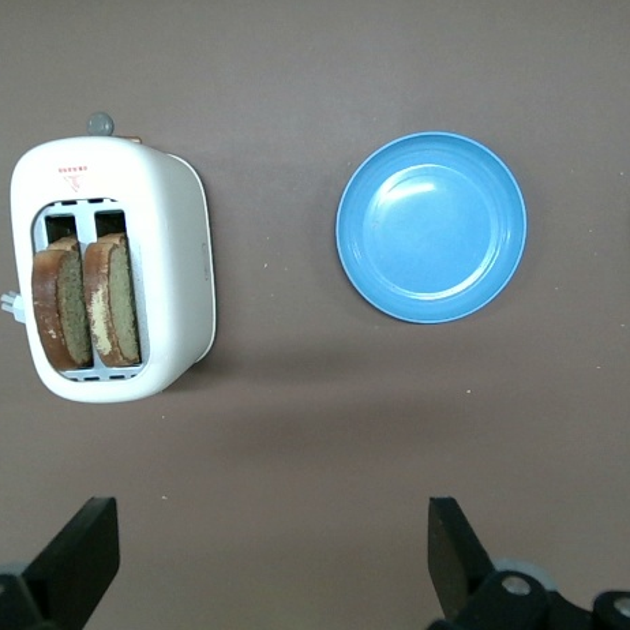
By how much should the gripper move forward to bring its tips level with the slice @ [56, 274]? Reply in plain English.
23.1 centimetres along the approach axis.

lateral/vertical alignment correction for the slice @ [56, 274]
Reply in plain English.
You'd go 17.6 centimetres to the left and 6.7 centimetres up.

